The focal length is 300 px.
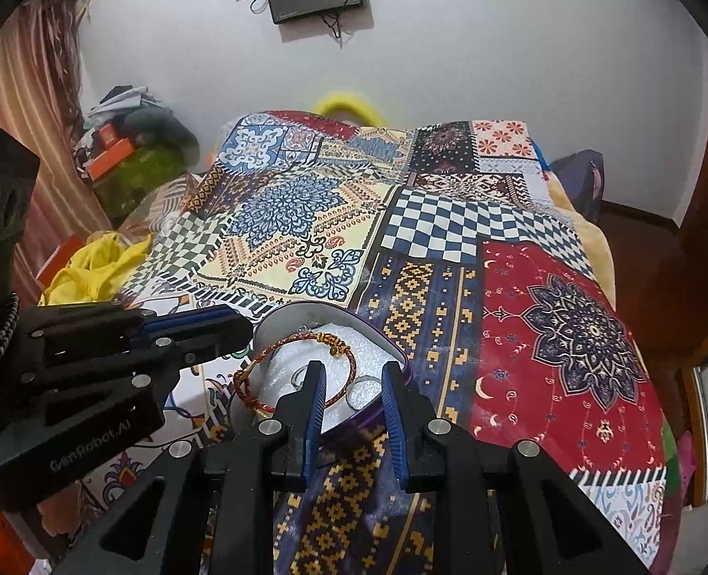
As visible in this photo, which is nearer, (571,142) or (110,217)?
(571,142)

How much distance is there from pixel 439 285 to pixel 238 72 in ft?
4.953

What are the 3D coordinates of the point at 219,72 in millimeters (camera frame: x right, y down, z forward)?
(-667, -1095, 1083)

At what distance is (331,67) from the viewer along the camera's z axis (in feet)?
3.410

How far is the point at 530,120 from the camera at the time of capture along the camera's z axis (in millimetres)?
996

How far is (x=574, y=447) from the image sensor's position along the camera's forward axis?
11.0 centimetres

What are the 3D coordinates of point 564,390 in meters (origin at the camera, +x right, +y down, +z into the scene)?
(0.125, 0.060, 0.135)

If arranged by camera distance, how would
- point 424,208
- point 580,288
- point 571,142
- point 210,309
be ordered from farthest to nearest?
point 571,142 > point 424,208 > point 580,288 > point 210,309

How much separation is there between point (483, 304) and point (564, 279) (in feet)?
0.309

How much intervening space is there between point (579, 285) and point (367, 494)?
239 millimetres

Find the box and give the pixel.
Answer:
(383, 343)

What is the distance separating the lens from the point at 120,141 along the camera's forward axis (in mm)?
1000

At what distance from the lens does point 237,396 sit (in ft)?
0.476

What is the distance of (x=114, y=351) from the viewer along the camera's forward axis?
0.104 meters

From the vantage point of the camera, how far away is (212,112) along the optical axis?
49.70 inches

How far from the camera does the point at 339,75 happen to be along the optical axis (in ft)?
3.499

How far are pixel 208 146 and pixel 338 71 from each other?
2.871ft

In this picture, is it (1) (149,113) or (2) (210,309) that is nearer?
(2) (210,309)
